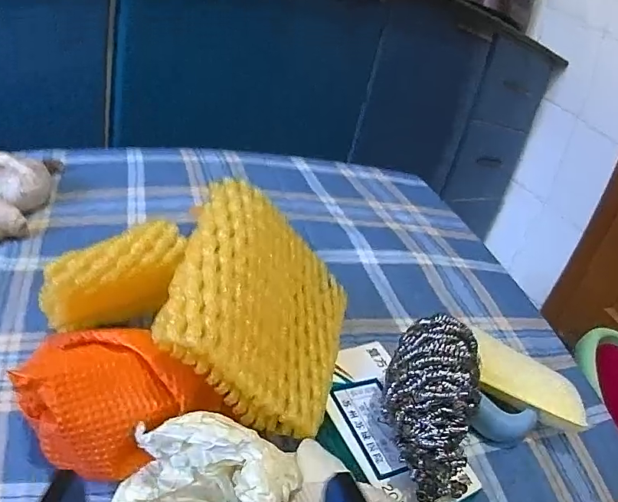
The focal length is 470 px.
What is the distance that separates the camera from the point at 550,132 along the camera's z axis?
4.283 ft

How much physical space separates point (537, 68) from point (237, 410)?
137.0 centimetres

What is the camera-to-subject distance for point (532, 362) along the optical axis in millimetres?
250

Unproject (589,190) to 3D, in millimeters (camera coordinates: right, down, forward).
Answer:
(851, -227, 1245)

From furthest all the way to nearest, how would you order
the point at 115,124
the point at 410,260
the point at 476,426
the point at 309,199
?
the point at 115,124
the point at 309,199
the point at 410,260
the point at 476,426

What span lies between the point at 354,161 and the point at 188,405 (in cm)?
83.4

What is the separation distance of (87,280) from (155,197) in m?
0.201

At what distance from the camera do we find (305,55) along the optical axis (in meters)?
0.722

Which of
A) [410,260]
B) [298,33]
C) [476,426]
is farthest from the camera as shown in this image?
[298,33]

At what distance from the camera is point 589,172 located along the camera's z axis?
1.235 m

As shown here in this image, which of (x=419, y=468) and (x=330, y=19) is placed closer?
(x=419, y=468)

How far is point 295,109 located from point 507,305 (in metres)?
0.541

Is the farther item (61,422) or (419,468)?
(419,468)

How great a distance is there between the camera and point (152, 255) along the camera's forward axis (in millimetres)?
154

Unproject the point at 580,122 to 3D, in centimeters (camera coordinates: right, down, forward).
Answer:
(82.5, -42.5, 122.3)

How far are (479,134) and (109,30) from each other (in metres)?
0.947

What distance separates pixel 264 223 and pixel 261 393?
0.202ft

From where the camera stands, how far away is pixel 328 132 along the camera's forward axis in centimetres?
85.3

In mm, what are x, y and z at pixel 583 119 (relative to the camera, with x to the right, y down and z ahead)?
(831, -431, 1213)

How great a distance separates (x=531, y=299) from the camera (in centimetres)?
145.3

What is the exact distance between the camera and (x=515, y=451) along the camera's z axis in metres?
0.219

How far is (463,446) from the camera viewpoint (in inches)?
8.43

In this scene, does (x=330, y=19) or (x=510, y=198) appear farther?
(x=510, y=198)
